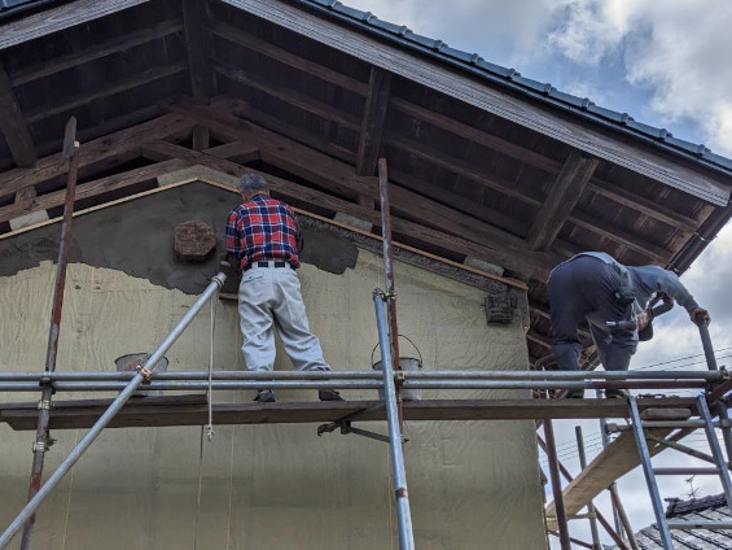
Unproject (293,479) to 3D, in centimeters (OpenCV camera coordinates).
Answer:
(-47, 134, 543)

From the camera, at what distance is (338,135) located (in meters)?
6.56

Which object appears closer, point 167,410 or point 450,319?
point 167,410

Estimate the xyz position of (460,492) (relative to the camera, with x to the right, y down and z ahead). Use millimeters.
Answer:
(617, 1417, 5457)

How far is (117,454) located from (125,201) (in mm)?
2051

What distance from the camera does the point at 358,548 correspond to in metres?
5.26

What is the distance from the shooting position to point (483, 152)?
6.25 m

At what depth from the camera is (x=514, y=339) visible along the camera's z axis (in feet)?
20.1

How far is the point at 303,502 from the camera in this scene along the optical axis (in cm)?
537

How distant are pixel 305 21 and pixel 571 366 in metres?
2.96

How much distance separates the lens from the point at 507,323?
6171 mm

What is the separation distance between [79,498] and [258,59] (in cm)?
344

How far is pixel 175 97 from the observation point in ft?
22.1

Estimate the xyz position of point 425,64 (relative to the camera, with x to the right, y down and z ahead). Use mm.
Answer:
(396, -1405, 5673)

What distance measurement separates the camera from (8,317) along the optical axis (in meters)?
5.91

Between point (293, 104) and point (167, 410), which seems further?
point (293, 104)

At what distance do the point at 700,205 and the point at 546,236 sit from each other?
1101 mm

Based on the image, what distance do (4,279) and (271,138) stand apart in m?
2.31

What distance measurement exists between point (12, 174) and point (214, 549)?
128 inches

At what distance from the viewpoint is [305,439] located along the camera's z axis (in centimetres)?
556

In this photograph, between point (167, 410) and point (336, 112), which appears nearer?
point (167, 410)
